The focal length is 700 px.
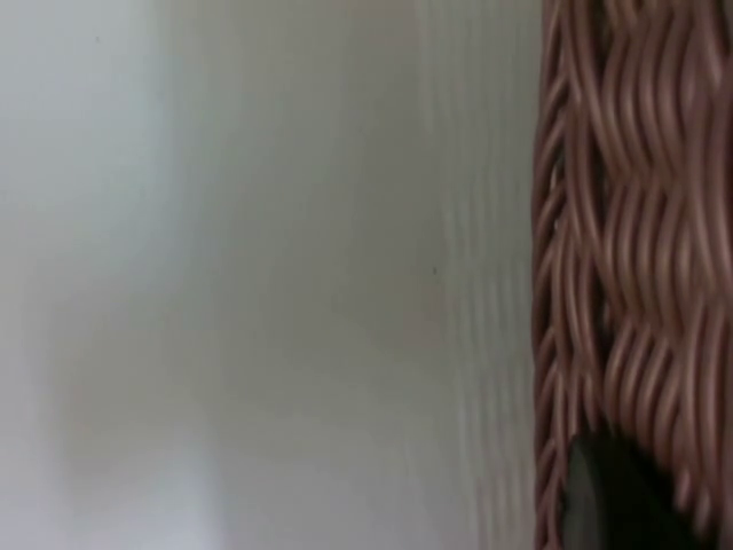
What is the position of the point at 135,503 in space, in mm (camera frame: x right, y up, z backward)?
(-42, -39, -128)

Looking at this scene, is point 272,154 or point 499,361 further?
point 499,361

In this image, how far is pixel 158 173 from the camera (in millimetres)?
128

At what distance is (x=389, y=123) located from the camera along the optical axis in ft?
0.508

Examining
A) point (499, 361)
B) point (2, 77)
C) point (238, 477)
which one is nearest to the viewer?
point (2, 77)

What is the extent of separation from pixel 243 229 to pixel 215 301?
1.5cm

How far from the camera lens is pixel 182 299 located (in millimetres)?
131

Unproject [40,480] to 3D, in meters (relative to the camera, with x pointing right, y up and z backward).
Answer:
(-0.056, -0.032, -0.119)

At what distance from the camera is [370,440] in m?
0.155

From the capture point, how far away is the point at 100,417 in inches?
4.88

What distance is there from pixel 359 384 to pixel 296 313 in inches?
0.87

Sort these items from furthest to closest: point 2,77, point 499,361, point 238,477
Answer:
point 499,361 > point 238,477 > point 2,77

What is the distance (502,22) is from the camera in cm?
17.0

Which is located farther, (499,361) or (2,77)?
(499,361)

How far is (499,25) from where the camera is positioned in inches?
6.68

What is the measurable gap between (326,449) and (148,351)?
0.144 feet

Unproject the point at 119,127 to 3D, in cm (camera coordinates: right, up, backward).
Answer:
(-4.4, 2.8, -12.4)

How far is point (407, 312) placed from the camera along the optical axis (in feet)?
0.520

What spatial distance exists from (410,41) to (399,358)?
71 millimetres

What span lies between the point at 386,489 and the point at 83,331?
0.243 ft

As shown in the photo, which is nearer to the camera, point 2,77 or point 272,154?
point 2,77

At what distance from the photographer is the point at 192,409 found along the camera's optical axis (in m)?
0.133

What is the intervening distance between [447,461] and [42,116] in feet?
0.365
